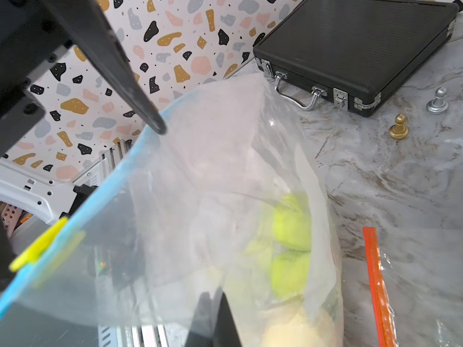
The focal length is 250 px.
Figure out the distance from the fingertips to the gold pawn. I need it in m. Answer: 0.413 m
